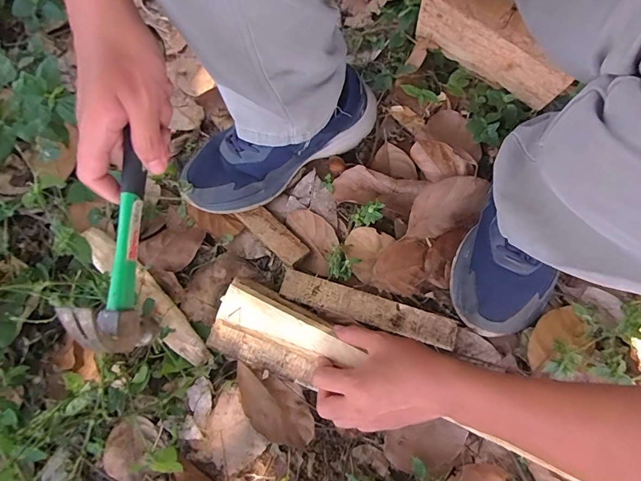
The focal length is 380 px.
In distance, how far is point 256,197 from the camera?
508 mm

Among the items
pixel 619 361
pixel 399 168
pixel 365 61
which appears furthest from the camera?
pixel 365 61

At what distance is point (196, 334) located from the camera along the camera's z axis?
459mm

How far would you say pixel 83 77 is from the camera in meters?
0.266

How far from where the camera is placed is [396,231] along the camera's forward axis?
0.515 meters

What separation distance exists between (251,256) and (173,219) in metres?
0.119

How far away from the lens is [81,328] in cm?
25.6

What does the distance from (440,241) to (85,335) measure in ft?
1.331

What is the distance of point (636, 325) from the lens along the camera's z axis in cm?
39.7

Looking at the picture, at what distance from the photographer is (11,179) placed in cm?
54.0

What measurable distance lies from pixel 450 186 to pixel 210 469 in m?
0.443

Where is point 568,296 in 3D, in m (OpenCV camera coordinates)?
(0.312, 0.070, 0.486)

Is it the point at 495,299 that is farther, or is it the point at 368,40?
the point at 368,40

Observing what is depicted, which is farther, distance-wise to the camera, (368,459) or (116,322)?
(368,459)

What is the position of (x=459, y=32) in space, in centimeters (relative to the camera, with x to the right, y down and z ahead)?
(18.0, -27.0, 49.7)

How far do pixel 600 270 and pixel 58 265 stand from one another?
57.2 cm

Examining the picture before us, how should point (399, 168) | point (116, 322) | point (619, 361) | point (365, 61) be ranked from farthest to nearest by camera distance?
point (365, 61) → point (399, 168) → point (619, 361) → point (116, 322)

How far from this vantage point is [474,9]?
455 mm

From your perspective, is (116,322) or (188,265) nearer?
(116,322)

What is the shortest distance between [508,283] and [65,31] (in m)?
0.781

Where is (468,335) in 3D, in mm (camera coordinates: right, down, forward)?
(179, 115, 463)

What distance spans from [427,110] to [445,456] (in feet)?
1.469

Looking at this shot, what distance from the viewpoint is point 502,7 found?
440 mm
